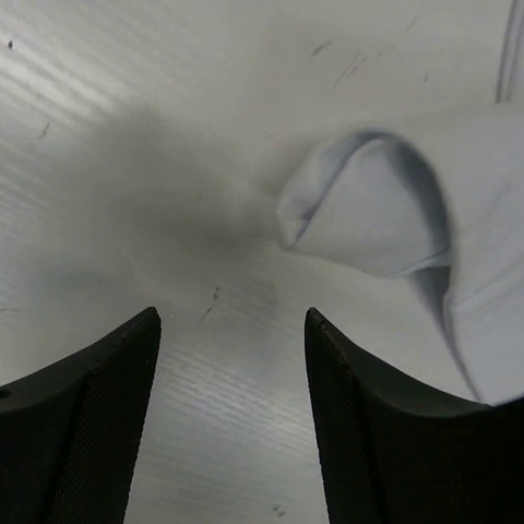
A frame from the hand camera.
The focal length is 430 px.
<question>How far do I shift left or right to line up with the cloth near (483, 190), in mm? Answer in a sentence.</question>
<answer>To line the gripper up with the cloth near (483, 190), it needs to move 82 millimetres to the right.</answer>
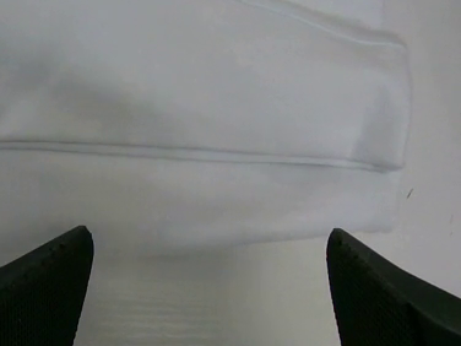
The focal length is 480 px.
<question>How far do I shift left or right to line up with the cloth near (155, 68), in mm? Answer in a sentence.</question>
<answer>To line the gripper up with the cloth, it needs to move 25 millimetres to the left.</answer>
